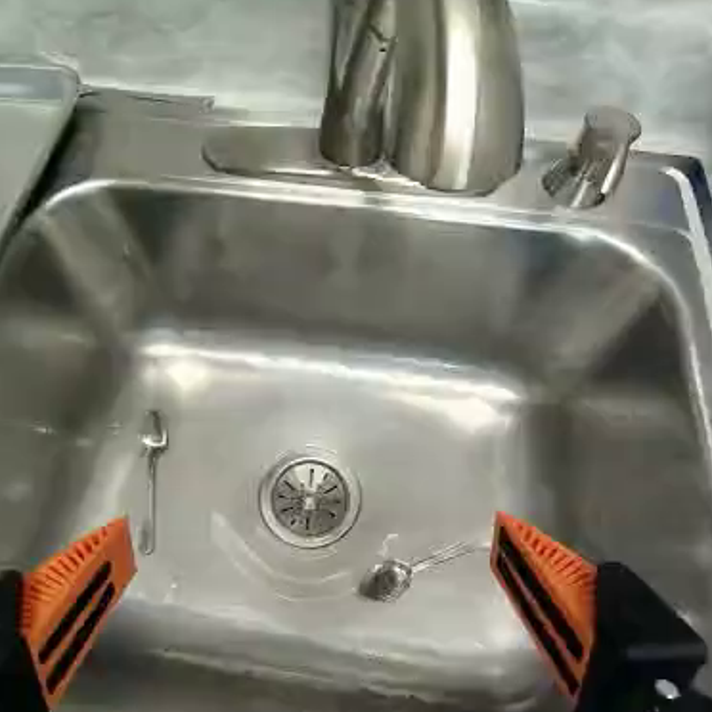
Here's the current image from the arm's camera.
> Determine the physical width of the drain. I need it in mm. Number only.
107
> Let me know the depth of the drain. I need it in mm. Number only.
514
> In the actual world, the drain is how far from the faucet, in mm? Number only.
419
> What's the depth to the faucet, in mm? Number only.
154
